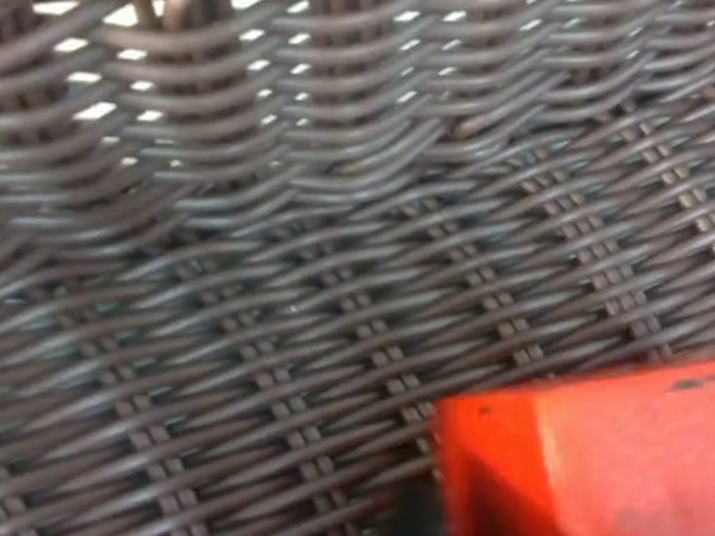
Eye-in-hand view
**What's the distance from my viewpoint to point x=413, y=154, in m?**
Roughly 0.154 m from the viewpoint.

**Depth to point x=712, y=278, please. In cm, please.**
That's 16.2 cm.

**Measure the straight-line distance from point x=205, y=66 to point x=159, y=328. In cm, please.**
Approximately 4.6 cm.

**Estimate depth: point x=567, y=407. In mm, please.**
Point x=567, y=407 sits about 97 mm away.

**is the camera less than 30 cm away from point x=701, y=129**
Yes

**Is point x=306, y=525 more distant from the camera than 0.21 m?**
No

